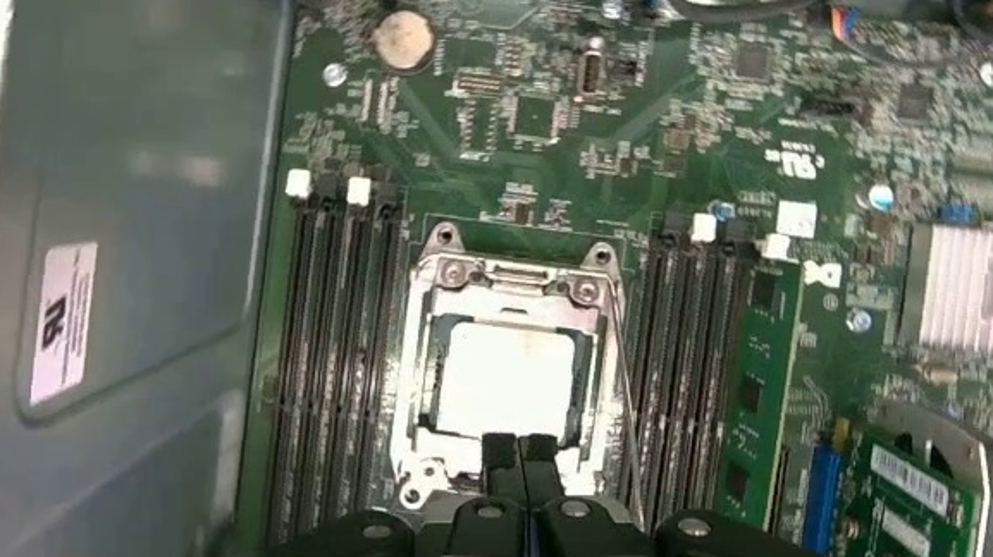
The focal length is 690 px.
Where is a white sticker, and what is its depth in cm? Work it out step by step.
Position in the image: (69, 265)
Opposite edges: (54, 397), (71, 244)
Apparent span = sqrt((71 - 54)^2 + (397 - 244)^2) = 154 px
Physical span ≈ 3.1 cm
Depth = focal length * physical span / apparent span = 690 * 3.1 / 154 = 13.9 cm
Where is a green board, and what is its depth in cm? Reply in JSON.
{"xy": [758, 122], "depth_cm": 24.0}
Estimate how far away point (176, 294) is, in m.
0.183
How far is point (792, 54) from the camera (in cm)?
23.9
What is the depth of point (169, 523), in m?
0.200
